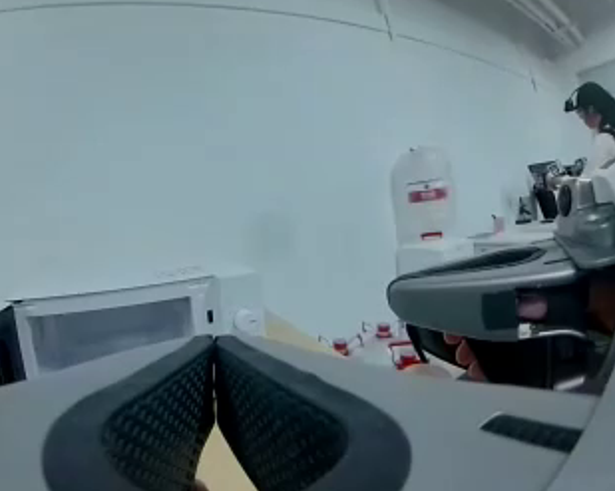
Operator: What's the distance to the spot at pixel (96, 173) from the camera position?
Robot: approximately 35.3 in
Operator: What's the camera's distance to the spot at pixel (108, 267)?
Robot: approximately 37.4 in
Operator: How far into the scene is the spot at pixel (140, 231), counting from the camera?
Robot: approximately 39.6 in
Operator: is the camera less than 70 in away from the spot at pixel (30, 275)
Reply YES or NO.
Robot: YES
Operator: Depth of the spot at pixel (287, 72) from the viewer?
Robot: approximately 51.7 in
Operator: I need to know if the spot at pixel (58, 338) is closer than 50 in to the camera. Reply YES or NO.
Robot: YES
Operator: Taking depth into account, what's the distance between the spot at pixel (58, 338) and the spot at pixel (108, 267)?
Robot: approximately 18.4 in
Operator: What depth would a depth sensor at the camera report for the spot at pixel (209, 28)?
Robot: approximately 43.0 in
